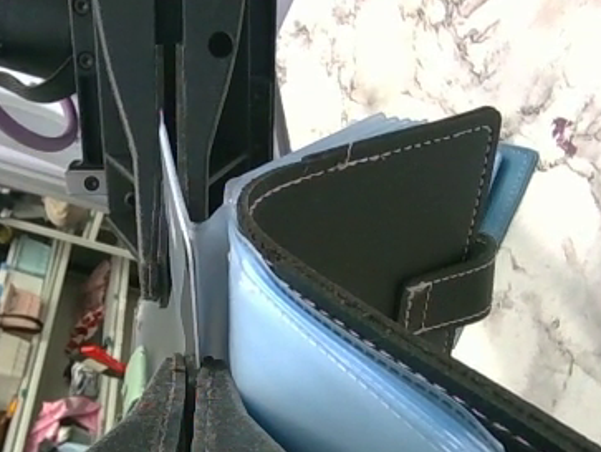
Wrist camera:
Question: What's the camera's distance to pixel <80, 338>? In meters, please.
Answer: 2.888m or so.

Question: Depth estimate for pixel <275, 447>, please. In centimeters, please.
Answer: Approximately 9.0cm.

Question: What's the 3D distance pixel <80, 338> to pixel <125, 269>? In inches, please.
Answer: Just about 15.3in.

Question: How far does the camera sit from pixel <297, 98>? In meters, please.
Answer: It's roughly 0.669m from the lens.

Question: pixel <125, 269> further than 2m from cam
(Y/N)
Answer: Y

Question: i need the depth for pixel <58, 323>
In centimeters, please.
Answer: Estimated at 267.8cm.

